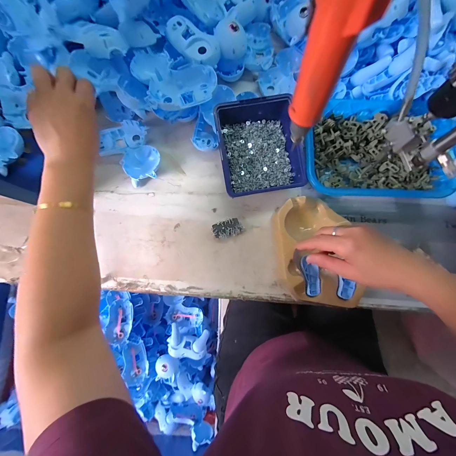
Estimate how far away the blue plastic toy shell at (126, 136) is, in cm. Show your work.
Edge pixels: (99, 147), (146, 128)
Physical size ≈ 10.0 cm
Apparent size = √((146 - 99)² + (147 - 128)²) = 51 px
Focal length ≈ 220 px
Distance = focal length × physical size / apparent size = 220 × 10.0 / 51 = 43.1 cm
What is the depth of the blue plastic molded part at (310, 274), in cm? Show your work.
Edge pixels: (305, 256), (313, 297)
Physical size ≈ 7.2 cm
Apparent size = √((313 - 305)² + (297 - 256)²) = 42 px
Distance = focal length × physical size / apparent size = 220 × 7.2 / 42 = 37.7 cm
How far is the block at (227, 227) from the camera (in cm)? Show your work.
Edge pixels: (212, 234), (242, 225)
Physical size ≈ 5.8 cm
Apparent size = √((242 - 212)² + (234 - 225)²) = 31 px
Distance = focal length × physical size / apparent size = 220 × 5.8 / 31 = 41.2 cm
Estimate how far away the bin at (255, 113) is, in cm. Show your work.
Edge pixels: (253, 98), (268, 191)
Physical size ≈ 17.4 cm
Apparent size = √((268 - 253)² + (191 - 98)²) = 94 px
Distance = focal length × physical size / apparent size = 220 × 17.4 / 94 = 40.7 cm
